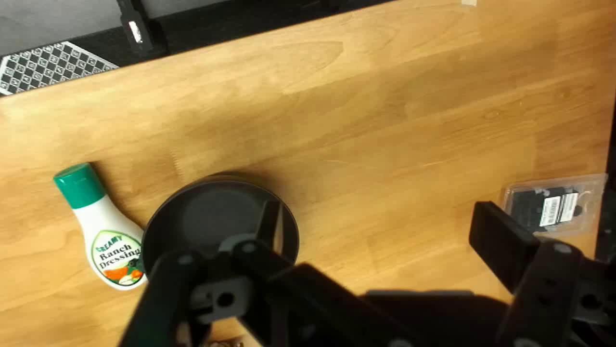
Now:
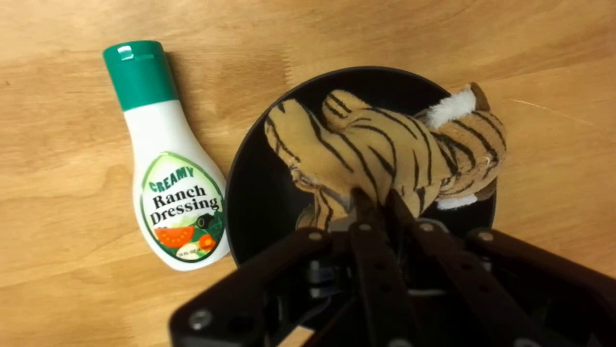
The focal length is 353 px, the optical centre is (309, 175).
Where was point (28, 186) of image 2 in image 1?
[14, 249]
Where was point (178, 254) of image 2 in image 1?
[120, 282]
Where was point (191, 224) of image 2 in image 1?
[125, 266]
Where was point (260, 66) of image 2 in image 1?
[157, 161]
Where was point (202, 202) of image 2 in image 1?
[130, 253]
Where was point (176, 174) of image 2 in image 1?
[111, 240]
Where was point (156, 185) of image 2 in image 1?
[100, 248]
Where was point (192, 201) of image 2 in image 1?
[123, 253]
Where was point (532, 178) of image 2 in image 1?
[343, 202]
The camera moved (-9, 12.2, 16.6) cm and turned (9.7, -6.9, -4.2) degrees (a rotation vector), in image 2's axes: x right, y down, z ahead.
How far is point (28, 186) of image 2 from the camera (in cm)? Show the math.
Match in image 1: (14, 249)
Lens distortion: small
Without the rotation = (14, 249) rotated by (-9.7, 6.9, 4.2) degrees = (63, 285)
Shift in y = 285 - 186 = 99 px
Pixels from centre = 285 - 175 = 110 px
Depth = (focal length · move down - pixels from centre · move ahead) / shift = (353 · 12.2 - 110 · 16.6) / 99 = (4306.6 - 1826) / 99 = 2480.6 / 99 = 25.1 cm
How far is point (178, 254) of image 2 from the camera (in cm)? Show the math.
Match in image 1: (120, 282)
Lens distortion: small
Without the rotation = (120, 282) rotated by (-9.7, 6.9, 4.2) degrees = (152, 330)
Shift in y = 330 - 254 = 76 px
Pixels from centre = 330 - 175 = 155 px
Depth = (focal length · move down - pixels from centre · move ahead) / shift = (353 · 12.2 - 155 · 16.6) / 76 = (4306.6 - 2573) / 76 = 1733.6 / 76 = 22.8 cm
